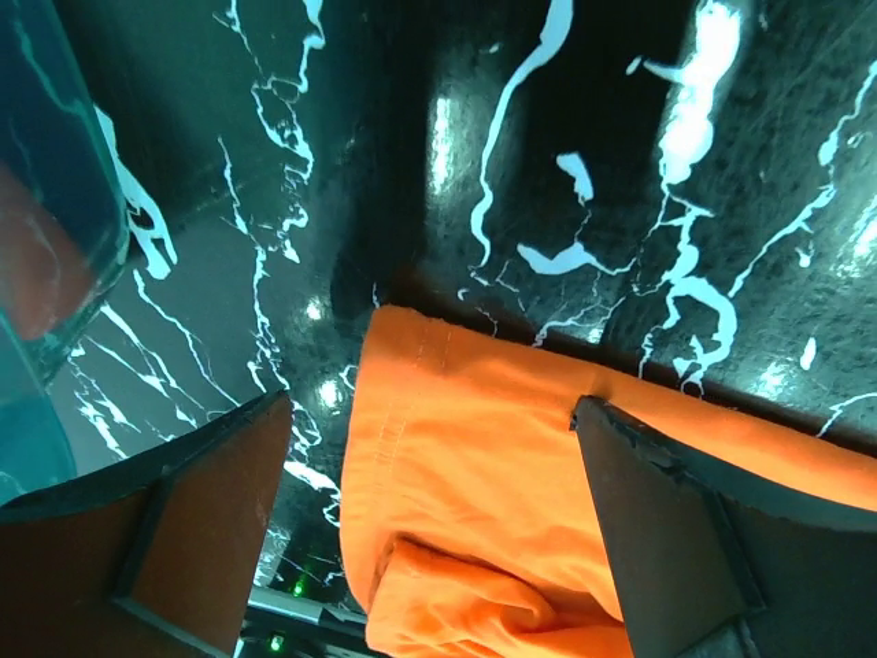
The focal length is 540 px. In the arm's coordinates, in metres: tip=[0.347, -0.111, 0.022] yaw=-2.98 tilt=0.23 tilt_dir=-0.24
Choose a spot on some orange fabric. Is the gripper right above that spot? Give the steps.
Orange fabric: pixel (473, 549)
Spot straight below the gripper: (436, 393)
Gap right in the picture: about 0.016 m
Gap up in the picture: about -0.102 m
Picture right, in the arm's axes = (cos(yaw), sin(yaw)) = (cos(-2.98), sin(-2.98)) = (-0.987, -0.161)
Picture up, in the arm's axes = (-sin(yaw), cos(yaw)) = (0.161, -0.987)
Move = gap right * picture right + gap up * picture up = 0.016 * (-0.987, -0.161) + (-0.102) * (0.161, -0.987) = (-0.032, 0.098) m
Goal = tip + move = (0.347, -0.111) + (-0.032, 0.098) = (0.315, -0.013) m
Distance to move = sqrt((-0.032)^2 + 0.098^2) = 0.103 m
Lined up (within 0.02 m)? 0.103 >= 0.02, so no
